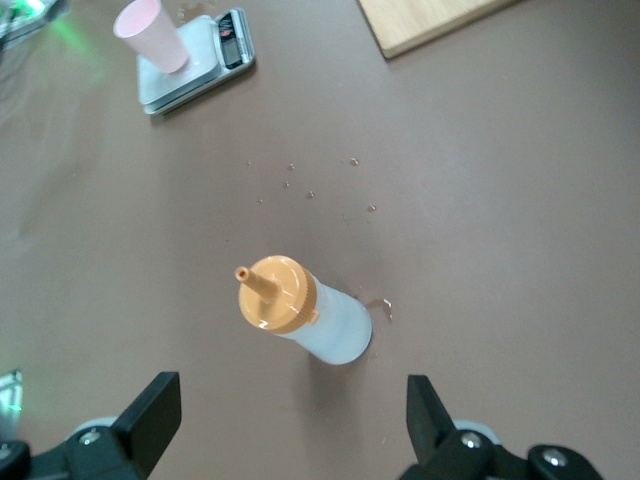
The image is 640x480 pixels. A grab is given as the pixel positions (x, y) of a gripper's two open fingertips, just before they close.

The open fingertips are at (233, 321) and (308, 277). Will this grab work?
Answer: Yes

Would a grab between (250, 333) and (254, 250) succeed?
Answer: Yes

